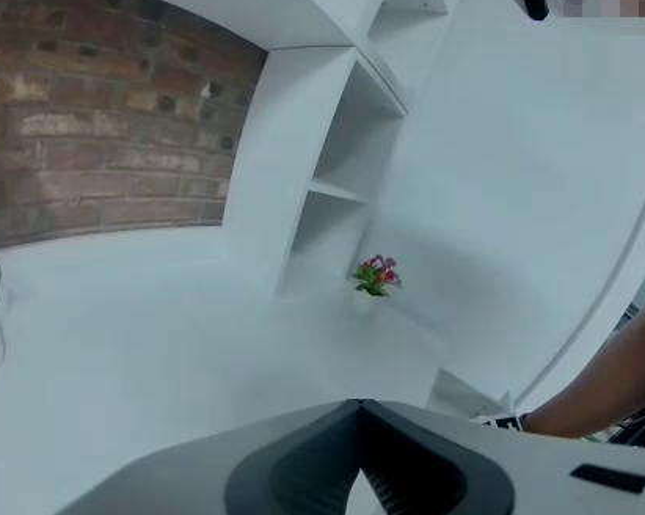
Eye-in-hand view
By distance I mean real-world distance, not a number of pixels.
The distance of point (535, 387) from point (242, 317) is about 110.9 cm.
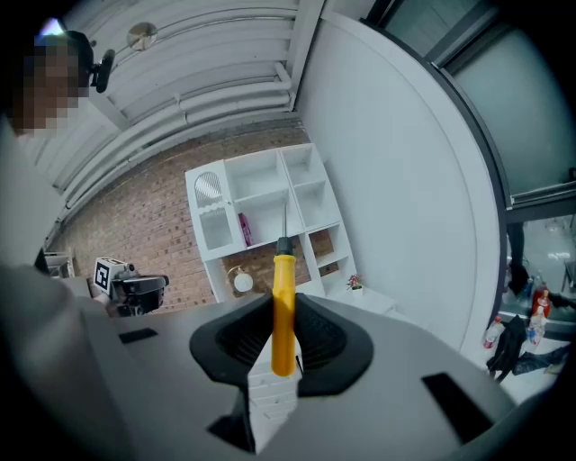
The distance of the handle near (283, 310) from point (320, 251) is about 145.9 cm.
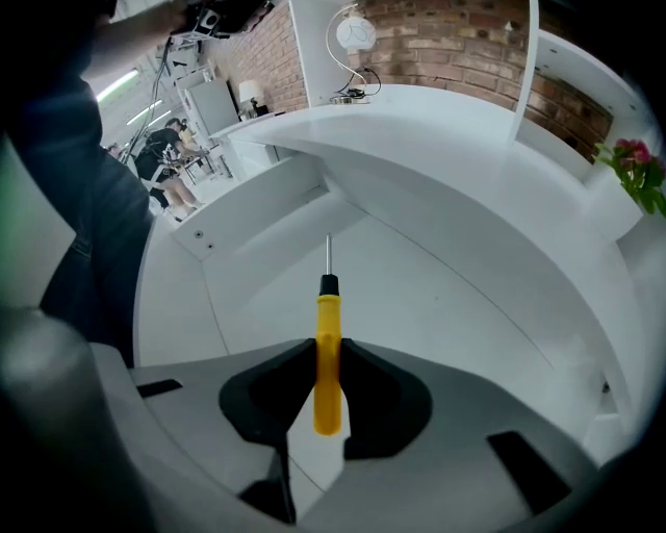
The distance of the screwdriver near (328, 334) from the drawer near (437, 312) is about 15.7 cm.
